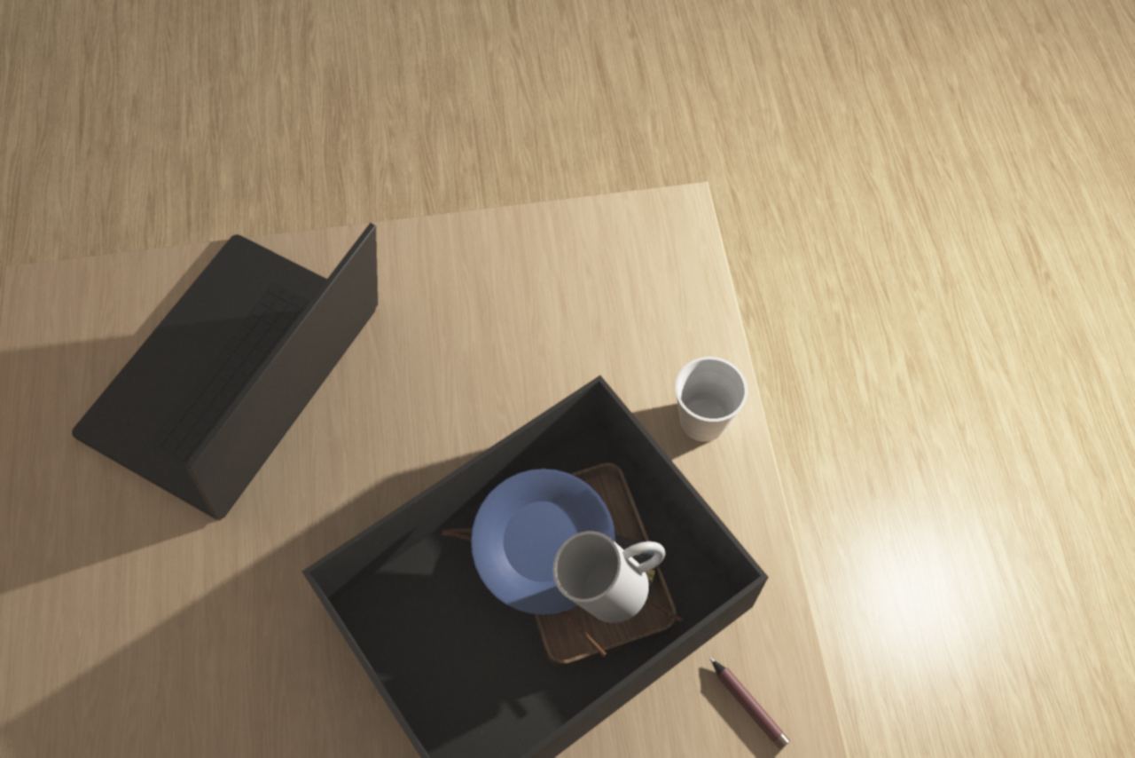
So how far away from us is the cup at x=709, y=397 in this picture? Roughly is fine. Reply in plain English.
The camera is 141 cm from the cup at x=709, y=397.
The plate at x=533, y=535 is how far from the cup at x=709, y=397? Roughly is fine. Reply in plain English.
Straight line: 30 cm.
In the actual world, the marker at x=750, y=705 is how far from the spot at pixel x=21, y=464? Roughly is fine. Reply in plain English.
Roughly 93 cm in a straight line.
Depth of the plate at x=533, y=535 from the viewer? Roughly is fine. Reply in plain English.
Estimated at 127 cm.
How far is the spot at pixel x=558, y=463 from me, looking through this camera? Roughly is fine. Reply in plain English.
138 cm, roughly.
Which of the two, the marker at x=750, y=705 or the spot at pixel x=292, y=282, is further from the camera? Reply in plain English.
It would be the spot at pixel x=292, y=282.
